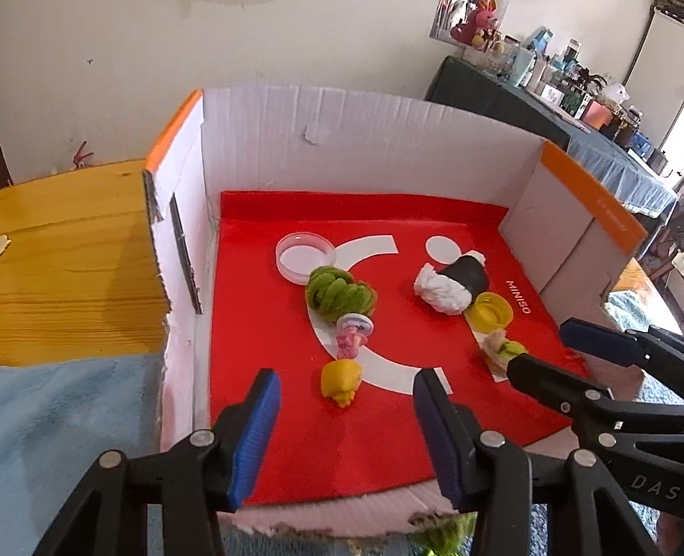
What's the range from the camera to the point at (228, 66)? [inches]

35.7 inches

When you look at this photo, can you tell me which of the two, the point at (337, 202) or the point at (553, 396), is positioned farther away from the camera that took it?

the point at (337, 202)

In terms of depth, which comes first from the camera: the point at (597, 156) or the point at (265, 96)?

the point at (265, 96)

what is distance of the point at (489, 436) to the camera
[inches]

2.9 inches

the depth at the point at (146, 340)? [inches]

6.9 inches

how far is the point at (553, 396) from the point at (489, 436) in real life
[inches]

2.6 inches

